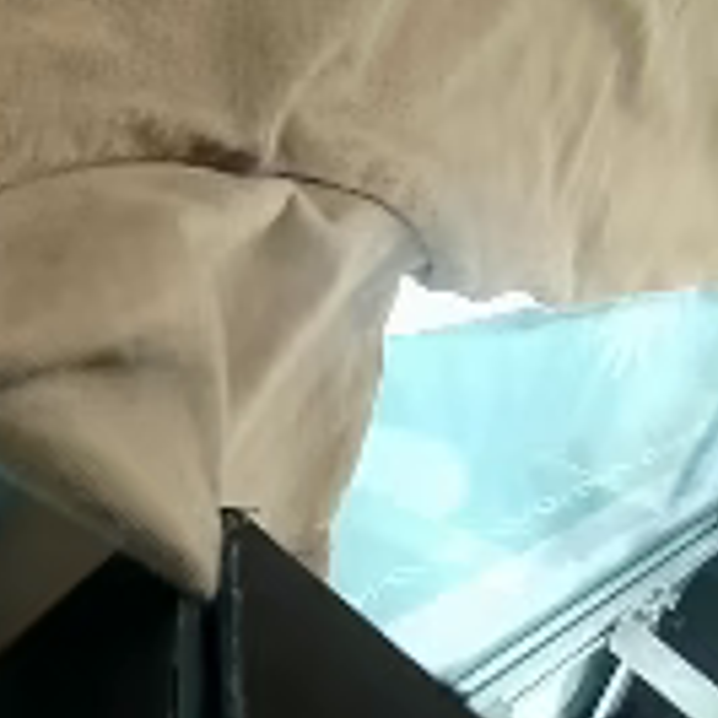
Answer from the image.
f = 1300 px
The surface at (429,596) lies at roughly 42 cm from the camera.
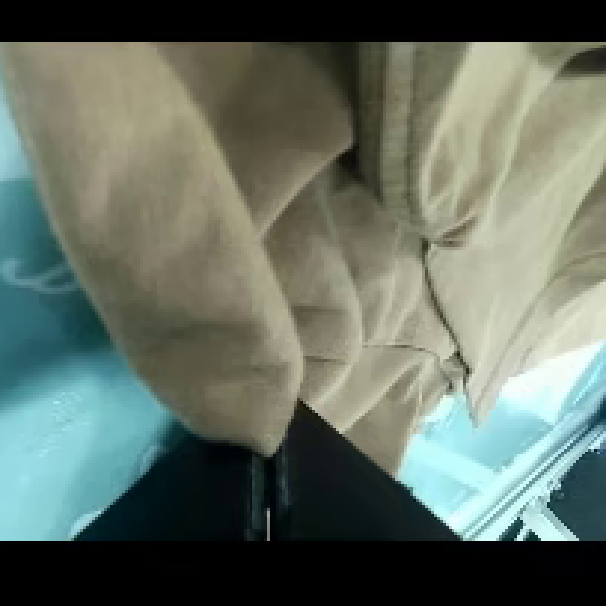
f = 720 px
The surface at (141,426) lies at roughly 17 cm from the camera.
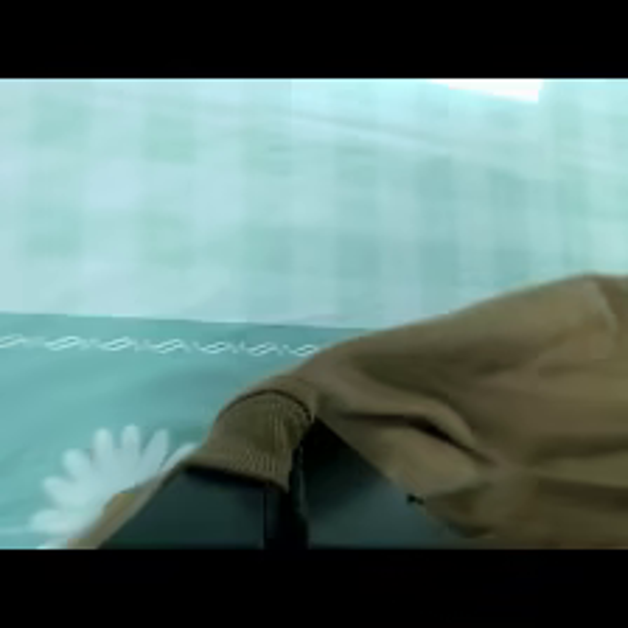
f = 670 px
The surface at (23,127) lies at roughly 46 cm from the camera.
